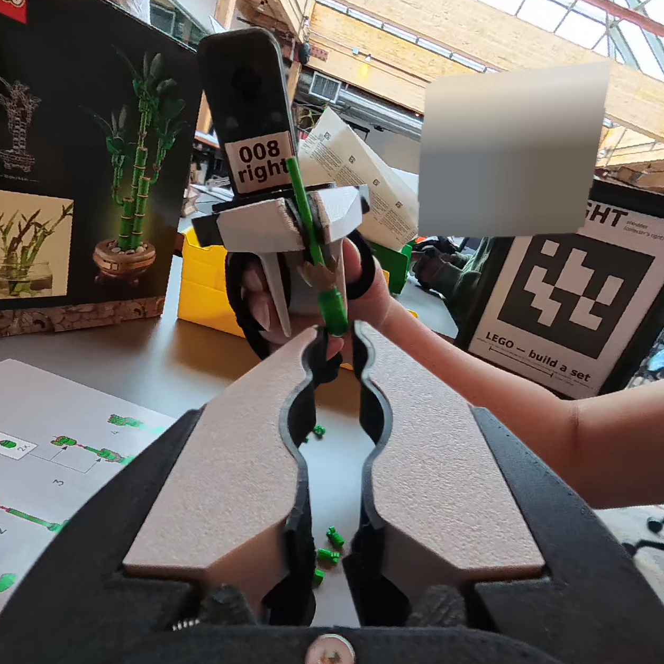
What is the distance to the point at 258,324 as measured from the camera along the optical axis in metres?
0.22

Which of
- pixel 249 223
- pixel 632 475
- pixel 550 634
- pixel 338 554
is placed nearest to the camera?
pixel 550 634

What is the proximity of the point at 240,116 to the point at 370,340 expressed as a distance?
193 millimetres

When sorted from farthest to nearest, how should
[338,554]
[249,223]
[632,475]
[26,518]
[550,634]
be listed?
[632,475]
[338,554]
[26,518]
[249,223]
[550,634]

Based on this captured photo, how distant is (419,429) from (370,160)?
766 millimetres

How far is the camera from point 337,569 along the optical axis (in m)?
0.26

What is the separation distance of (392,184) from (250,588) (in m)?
0.80

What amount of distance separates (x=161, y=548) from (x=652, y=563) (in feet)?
7.25

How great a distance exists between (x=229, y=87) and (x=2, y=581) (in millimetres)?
267

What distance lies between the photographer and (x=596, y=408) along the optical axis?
37.3 cm

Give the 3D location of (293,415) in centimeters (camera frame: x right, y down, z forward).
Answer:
(-0.9, 1.9, 9.5)

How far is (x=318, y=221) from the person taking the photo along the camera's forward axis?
0.14 metres

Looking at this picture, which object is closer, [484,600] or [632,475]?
[484,600]

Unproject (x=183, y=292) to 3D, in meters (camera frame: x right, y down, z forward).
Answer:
(-0.169, -0.043, 0.496)

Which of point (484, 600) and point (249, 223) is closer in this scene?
point (484, 600)

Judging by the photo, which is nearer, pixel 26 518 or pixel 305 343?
pixel 305 343

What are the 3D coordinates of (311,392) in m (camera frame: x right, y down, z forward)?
(-0.005, 0.015, 0.105)

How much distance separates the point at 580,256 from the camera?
0.59 meters

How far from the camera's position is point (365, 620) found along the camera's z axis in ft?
0.75

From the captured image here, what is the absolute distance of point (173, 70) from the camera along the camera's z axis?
1.293 ft

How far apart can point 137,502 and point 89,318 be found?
401mm

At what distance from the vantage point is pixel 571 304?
608 mm

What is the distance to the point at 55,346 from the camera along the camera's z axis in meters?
0.38
